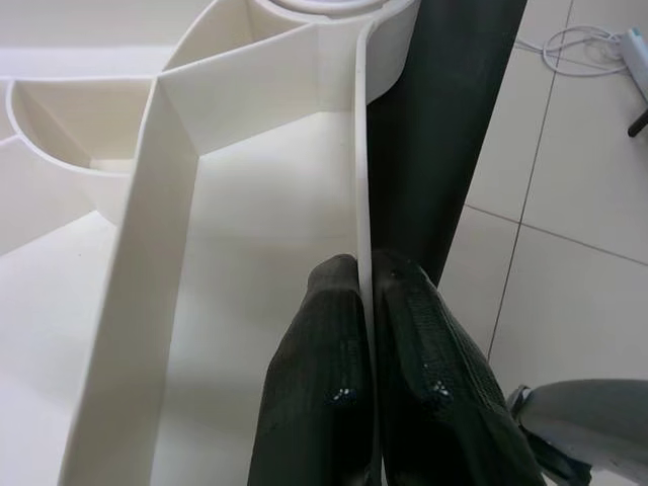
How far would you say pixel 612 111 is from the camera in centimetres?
102.5

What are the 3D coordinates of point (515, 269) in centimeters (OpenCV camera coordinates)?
(39.2, 6.2, 87.5)

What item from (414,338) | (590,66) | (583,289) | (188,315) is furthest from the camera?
(590,66)

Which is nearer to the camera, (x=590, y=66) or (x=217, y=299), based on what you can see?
(x=217, y=299)

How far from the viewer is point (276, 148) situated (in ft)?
0.552

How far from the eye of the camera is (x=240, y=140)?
17.2 cm

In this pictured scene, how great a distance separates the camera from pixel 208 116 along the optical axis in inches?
6.20

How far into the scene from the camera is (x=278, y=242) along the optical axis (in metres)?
0.146

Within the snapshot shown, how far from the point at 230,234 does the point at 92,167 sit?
0.071 m

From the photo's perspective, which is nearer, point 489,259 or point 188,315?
point 188,315

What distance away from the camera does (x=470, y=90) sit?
171 millimetres

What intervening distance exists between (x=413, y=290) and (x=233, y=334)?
7.9 cm

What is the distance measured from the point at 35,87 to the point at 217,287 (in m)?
0.098

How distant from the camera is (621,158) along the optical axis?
0.964 m

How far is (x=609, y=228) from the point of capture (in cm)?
89.9

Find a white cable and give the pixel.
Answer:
(577,39)

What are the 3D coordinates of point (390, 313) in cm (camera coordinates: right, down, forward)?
(1.0, 1.2, 6.9)

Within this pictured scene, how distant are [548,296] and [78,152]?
2.907 ft
